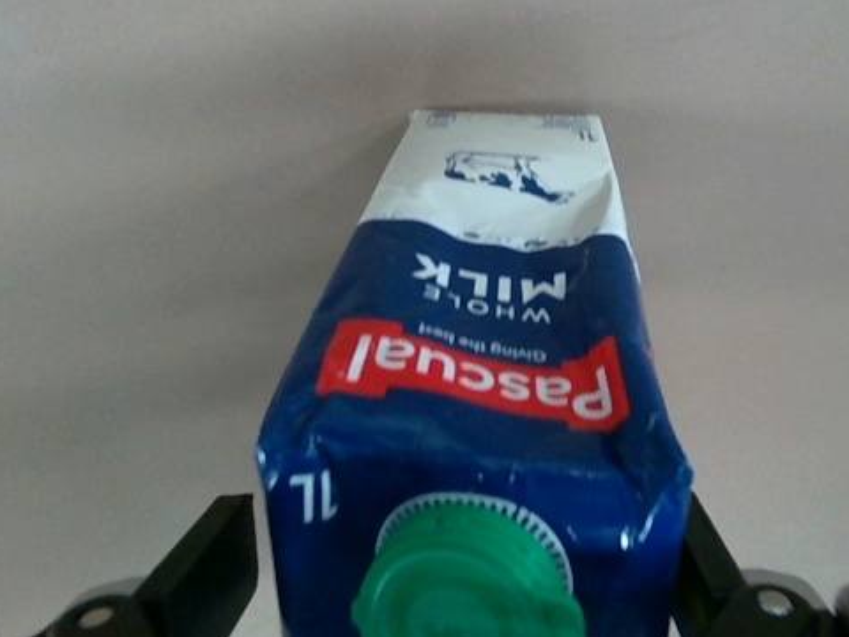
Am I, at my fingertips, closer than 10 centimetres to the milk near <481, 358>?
Yes.

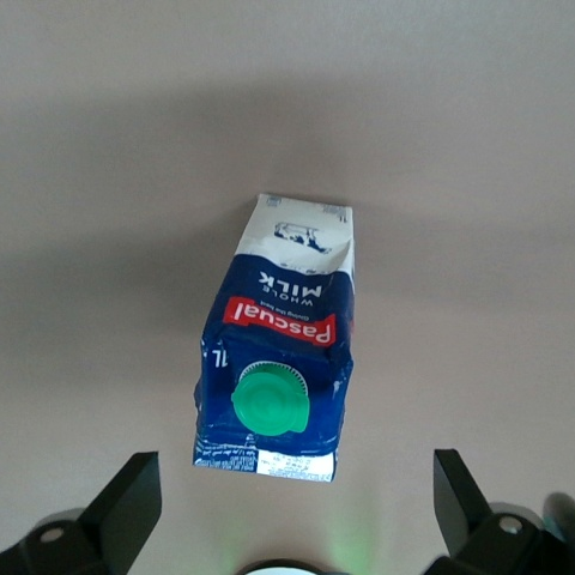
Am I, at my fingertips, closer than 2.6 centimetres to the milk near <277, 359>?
No.

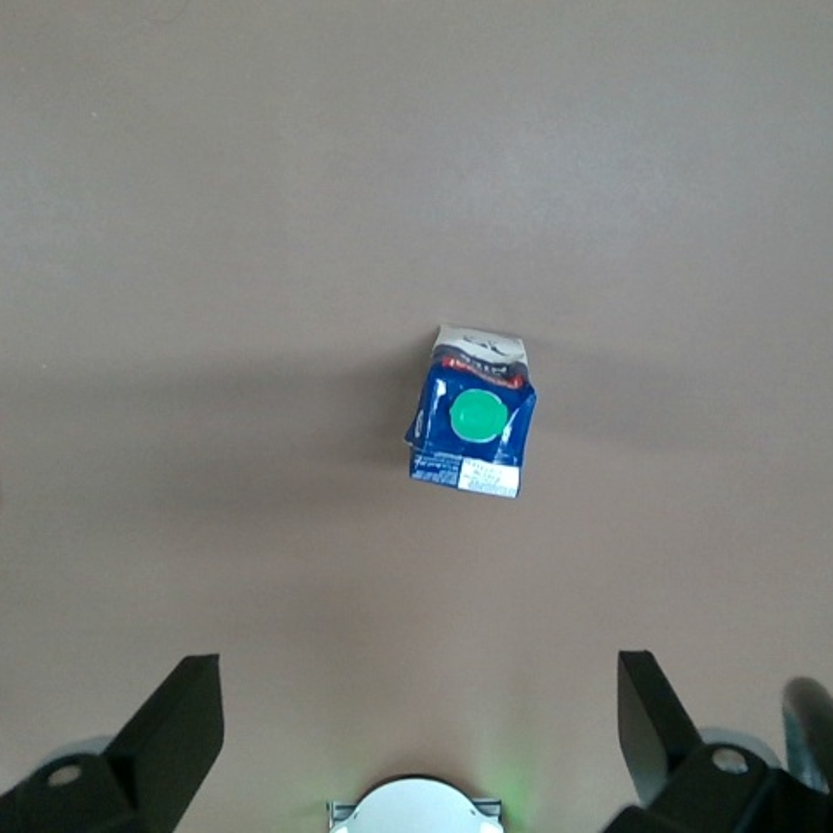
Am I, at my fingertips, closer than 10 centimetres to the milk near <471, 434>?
No.

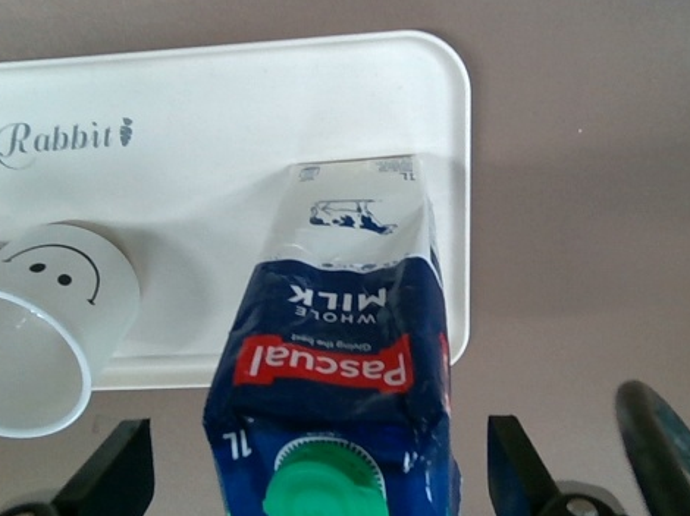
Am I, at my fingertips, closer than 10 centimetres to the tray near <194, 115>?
No.

